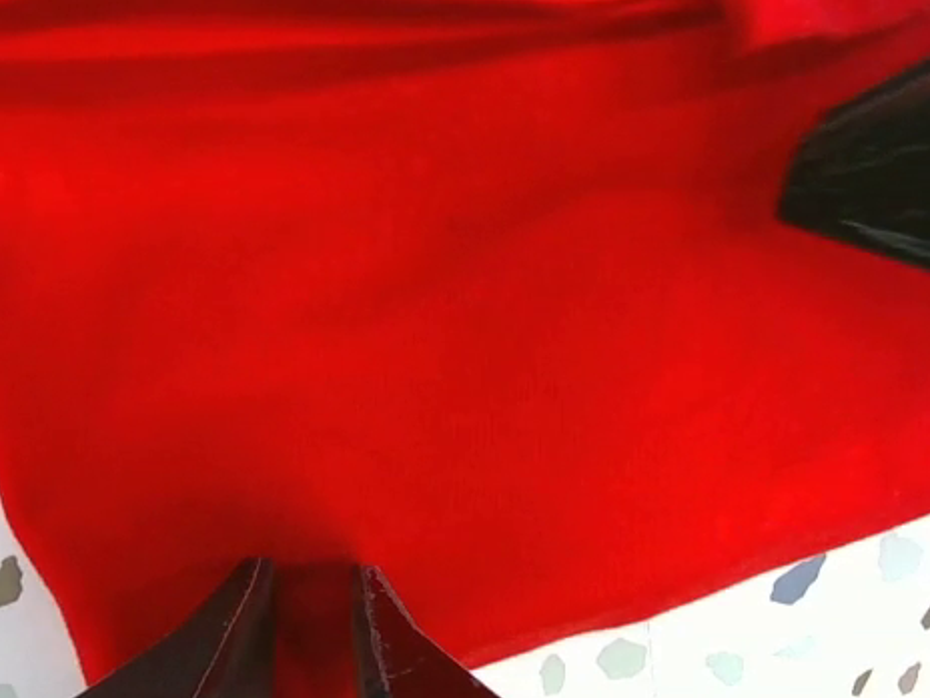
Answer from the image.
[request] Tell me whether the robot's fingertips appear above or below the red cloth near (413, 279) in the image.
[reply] below
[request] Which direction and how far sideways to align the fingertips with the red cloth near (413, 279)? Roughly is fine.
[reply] right 19 mm
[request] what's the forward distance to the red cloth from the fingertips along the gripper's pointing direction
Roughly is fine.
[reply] 35 mm
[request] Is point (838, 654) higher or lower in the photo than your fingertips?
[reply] lower
